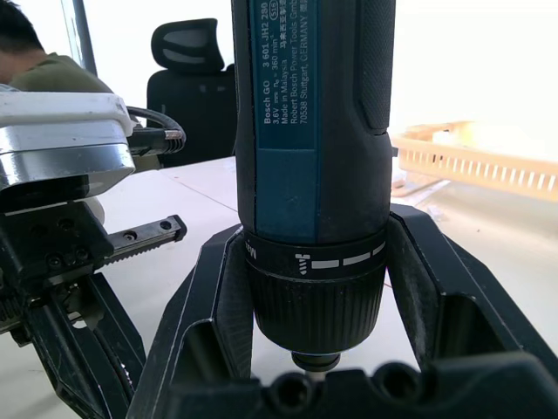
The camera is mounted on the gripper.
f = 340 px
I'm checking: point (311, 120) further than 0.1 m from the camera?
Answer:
No.
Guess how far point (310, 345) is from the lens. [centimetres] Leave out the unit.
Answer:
8.5
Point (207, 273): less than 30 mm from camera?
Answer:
No.
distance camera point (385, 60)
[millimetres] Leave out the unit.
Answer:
69
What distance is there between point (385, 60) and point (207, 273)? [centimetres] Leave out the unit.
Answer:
5.8
